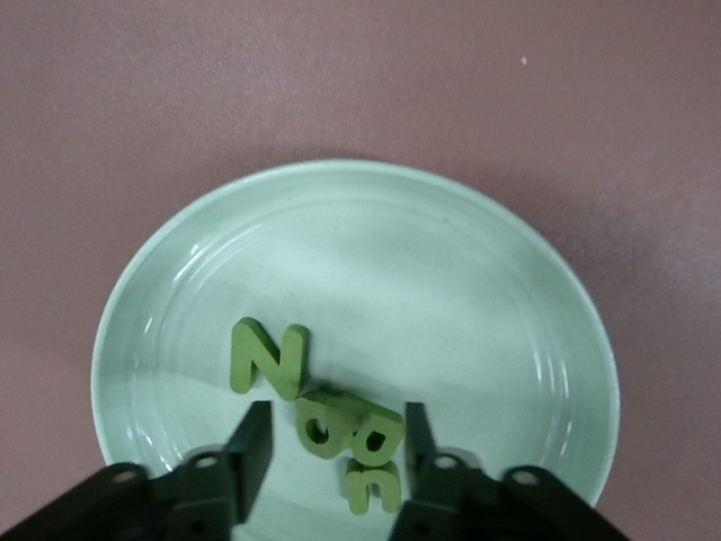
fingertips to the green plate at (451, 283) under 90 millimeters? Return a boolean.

true

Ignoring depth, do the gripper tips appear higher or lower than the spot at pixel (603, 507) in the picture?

higher

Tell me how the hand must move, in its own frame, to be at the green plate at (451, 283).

right 44 millimeters, up 58 millimeters, forward 10 millimeters

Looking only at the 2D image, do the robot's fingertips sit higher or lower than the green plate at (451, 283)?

lower

